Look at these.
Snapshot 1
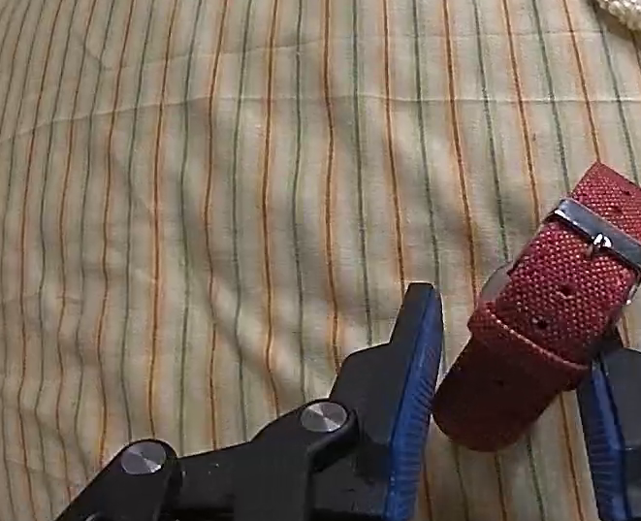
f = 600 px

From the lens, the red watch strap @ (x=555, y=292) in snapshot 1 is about 9 centimeters away.
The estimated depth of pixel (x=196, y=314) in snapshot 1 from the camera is 17 centimeters.
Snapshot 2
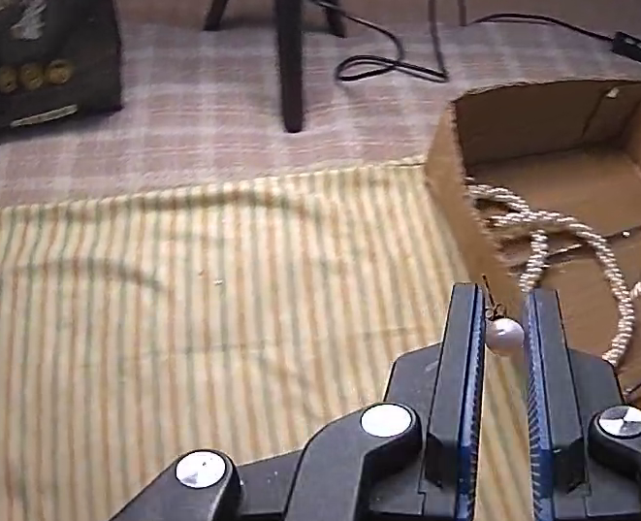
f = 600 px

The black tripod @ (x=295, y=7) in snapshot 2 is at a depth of 36 centimeters.
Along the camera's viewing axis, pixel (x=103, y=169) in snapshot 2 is 36 centimeters out.
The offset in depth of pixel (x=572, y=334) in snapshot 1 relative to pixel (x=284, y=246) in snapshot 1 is -7 centimeters.
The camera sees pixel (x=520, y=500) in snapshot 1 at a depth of 13 centimeters.
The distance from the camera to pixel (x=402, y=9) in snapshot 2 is 48 centimeters.
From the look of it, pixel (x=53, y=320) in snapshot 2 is 30 centimeters from the camera.
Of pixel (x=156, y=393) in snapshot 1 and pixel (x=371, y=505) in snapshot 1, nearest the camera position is pixel (x=371, y=505) in snapshot 1.
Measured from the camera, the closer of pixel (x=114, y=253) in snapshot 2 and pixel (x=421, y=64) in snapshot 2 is pixel (x=114, y=253) in snapshot 2.
